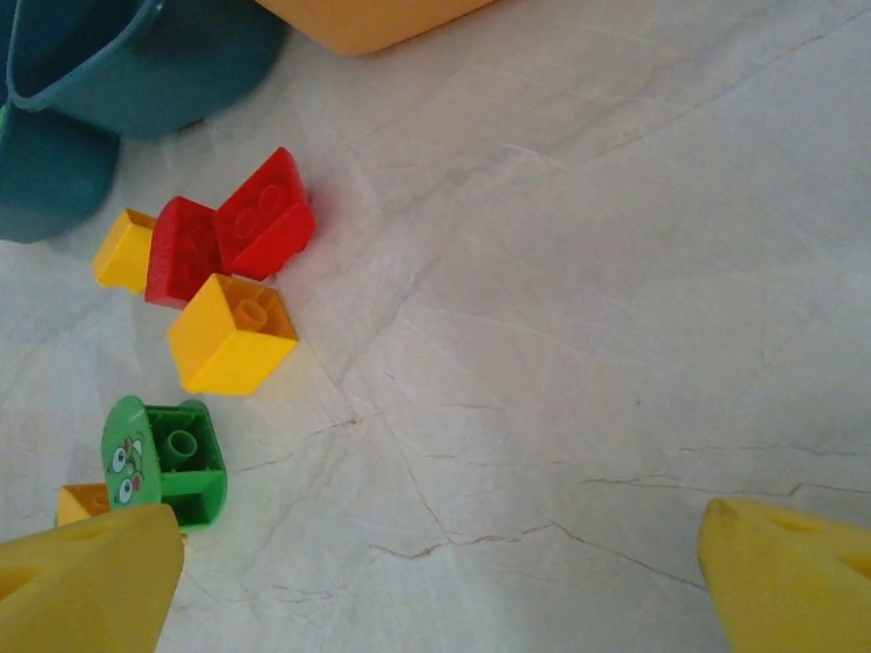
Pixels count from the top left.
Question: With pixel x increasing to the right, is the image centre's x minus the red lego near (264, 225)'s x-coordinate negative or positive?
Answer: positive

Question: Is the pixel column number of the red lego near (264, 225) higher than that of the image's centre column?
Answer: no

